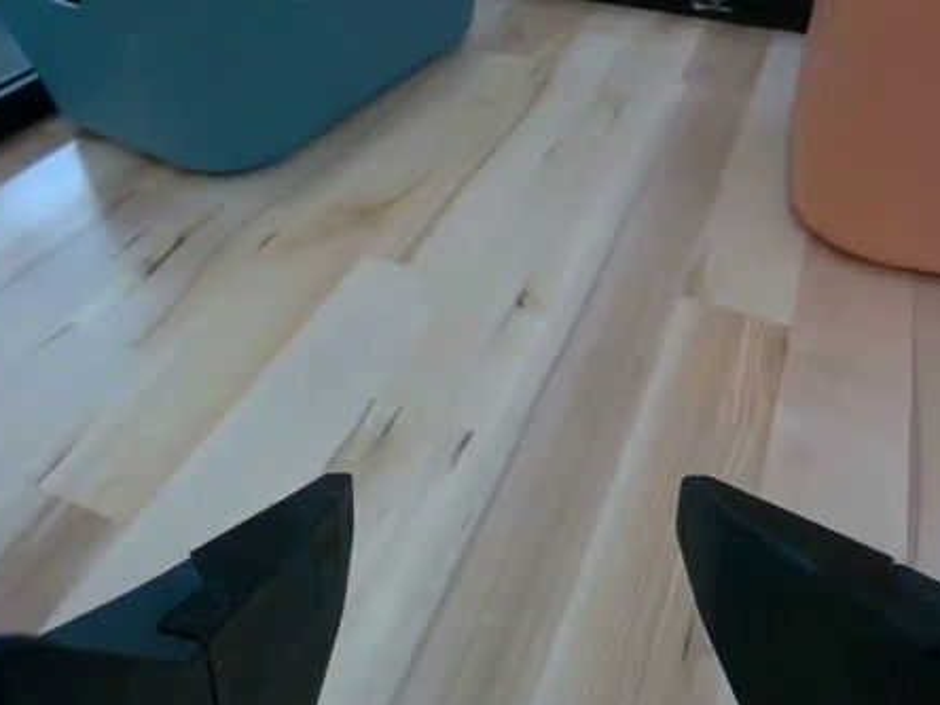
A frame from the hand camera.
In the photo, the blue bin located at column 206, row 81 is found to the left of the gripper.
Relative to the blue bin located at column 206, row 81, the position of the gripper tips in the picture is lower.
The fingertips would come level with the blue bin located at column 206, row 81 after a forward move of 23 centimetres.
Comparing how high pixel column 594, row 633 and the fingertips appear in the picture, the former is lower.
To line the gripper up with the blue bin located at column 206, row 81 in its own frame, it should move 12 centimetres to the left and 8 centimetres up.
